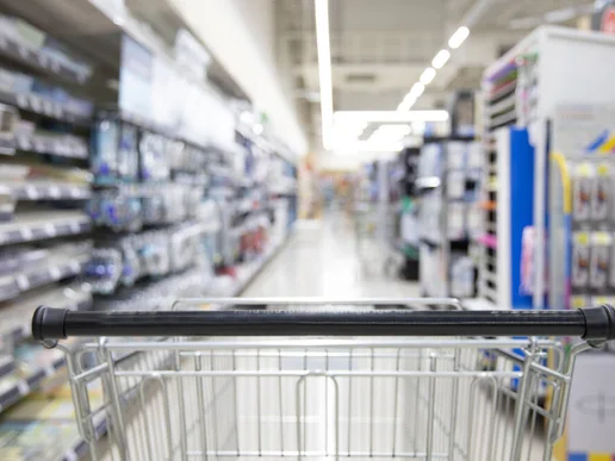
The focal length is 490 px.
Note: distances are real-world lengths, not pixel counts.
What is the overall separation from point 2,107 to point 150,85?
52.2 inches

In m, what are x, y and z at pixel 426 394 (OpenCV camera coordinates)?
(0.37, 0.51, 1.51)

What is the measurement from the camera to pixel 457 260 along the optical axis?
5097 millimetres

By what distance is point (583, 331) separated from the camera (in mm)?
822

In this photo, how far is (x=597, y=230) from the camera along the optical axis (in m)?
2.43

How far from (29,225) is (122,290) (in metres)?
1.19

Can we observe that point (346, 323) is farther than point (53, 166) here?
No

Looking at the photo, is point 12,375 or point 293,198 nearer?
point 12,375

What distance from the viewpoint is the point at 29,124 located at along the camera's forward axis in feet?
7.76

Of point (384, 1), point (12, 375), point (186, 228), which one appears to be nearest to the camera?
point (12, 375)

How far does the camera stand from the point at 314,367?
172cm

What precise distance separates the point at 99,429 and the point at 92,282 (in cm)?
80

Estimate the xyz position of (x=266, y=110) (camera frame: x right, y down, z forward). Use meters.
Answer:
(-0.83, -2.44, 9.92)

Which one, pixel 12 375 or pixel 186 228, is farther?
pixel 186 228

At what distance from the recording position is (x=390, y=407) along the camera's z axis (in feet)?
8.63

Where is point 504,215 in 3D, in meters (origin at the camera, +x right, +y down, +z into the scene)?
(1.11, -0.09, 2.77)

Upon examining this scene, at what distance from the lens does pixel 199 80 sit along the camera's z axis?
4573 millimetres

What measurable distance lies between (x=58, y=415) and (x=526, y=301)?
256cm

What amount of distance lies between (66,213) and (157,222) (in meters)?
1.24

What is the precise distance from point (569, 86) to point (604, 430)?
179 centimetres

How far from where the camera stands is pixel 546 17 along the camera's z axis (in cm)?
982

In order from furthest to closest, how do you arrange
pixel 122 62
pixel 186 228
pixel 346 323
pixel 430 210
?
pixel 430 210 > pixel 186 228 > pixel 122 62 > pixel 346 323

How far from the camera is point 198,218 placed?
475cm
